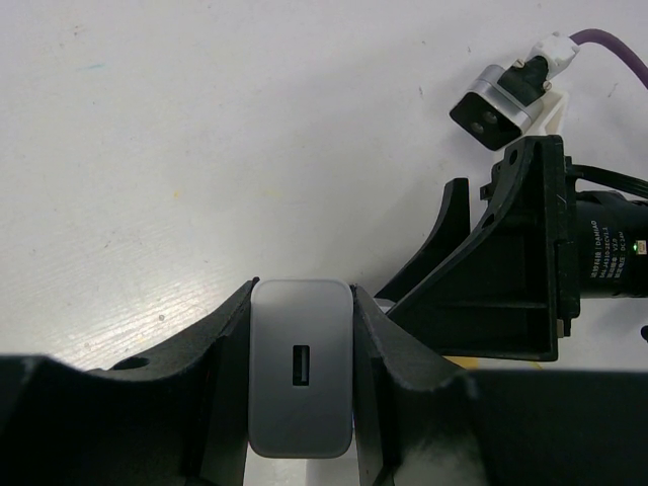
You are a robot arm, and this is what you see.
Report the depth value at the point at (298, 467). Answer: 27.9 cm
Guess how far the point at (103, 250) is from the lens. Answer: 28.6 cm
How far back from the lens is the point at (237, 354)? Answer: 10.1 cm
